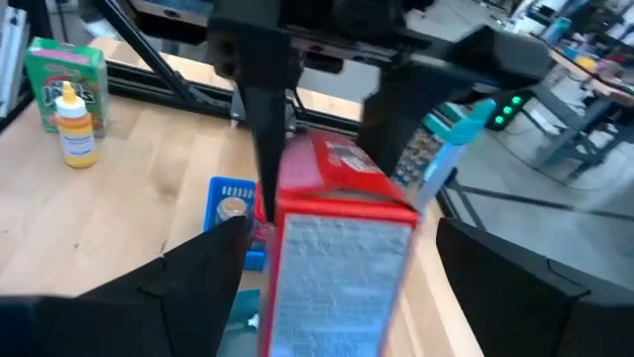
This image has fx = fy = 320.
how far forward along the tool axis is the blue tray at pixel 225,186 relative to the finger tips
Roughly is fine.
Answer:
30 centimetres.
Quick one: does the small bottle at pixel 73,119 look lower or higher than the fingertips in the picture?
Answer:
Higher.
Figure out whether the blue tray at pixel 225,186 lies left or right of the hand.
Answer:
Left.
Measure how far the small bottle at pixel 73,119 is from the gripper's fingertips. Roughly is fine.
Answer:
41 centimetres.
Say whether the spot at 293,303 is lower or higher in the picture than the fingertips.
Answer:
Lower.
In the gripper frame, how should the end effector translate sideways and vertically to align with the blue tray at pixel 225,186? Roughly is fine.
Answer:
Left: 13 centimetres / down: 11 centimetres.
